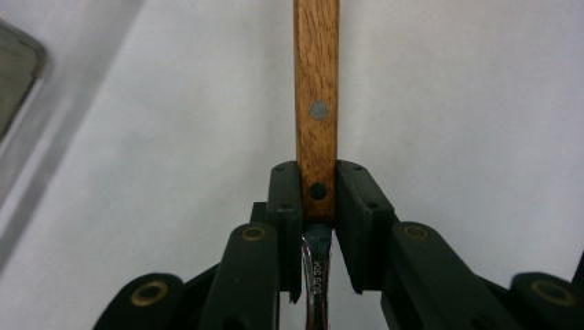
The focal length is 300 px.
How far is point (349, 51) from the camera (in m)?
0.13
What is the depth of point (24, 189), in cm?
12.3
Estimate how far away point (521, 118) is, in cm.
13.0
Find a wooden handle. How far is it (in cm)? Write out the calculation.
Location: (313, 164)
Edge pixels: (296, 110), (336, 110)
Size in pixels = 336 - 296 = 40 px
Physical size ≈ 1.1 cm
Depth = focal length * physical size / size in pixels = 300 * 1.1 / 40 = 8.2 cm
